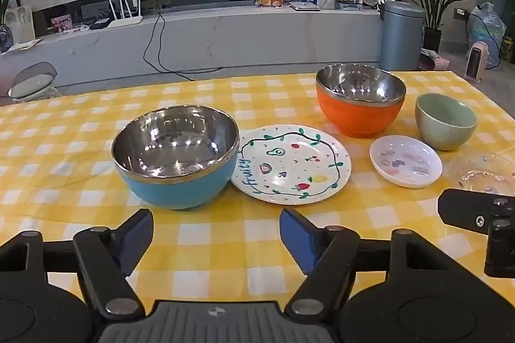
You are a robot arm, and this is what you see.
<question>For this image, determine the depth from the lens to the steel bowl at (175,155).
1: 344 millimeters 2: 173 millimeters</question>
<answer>1</answer>
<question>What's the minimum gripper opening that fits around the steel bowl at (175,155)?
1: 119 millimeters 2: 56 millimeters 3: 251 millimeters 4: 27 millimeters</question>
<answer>1</answer>
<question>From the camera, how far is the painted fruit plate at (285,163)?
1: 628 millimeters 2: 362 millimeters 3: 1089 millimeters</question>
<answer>2</answer>
